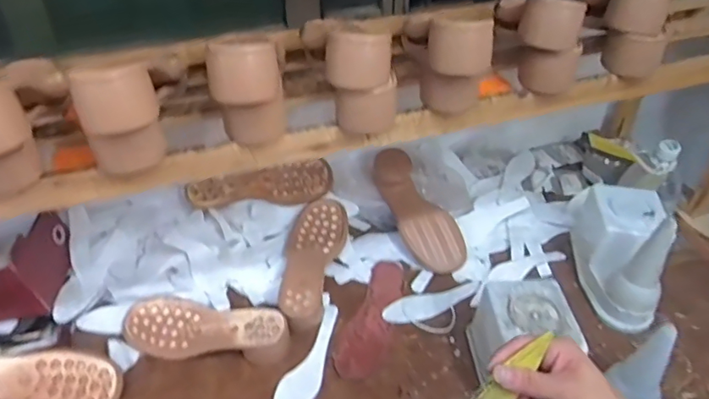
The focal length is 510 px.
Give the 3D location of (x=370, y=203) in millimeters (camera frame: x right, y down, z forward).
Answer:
(27, 7, 897)

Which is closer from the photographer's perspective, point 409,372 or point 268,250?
point 409,372

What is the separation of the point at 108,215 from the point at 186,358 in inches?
11.06

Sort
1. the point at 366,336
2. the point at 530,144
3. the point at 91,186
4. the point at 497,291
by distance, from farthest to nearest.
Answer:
the point at 530,144 > the point at 366,336 > the point at 497,291 > the point at 91,186

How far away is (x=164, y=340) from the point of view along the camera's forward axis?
2.381ft

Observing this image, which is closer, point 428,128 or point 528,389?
point 528,389

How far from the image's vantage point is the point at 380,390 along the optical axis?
26.40 inches

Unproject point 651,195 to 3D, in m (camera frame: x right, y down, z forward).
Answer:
(0.442, -0.006, 0.766)

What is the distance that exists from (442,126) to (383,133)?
0.07 meters

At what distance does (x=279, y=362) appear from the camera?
70.0 cm

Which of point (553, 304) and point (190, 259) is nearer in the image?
point (553, 304)

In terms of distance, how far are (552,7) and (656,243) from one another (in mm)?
354

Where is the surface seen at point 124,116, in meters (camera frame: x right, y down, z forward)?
(-0.200, -0.072, 0.447)

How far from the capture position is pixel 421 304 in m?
0.76

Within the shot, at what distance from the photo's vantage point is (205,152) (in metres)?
0.52

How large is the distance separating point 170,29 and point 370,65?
0.47 metres

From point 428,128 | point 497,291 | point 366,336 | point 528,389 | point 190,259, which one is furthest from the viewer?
point 190,259

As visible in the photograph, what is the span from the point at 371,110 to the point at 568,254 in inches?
18.39

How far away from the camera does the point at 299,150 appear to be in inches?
21.80

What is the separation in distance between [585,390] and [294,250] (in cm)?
50.1

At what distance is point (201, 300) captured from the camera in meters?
0.76

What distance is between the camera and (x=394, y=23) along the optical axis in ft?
2.26

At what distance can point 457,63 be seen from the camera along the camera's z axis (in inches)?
20.63
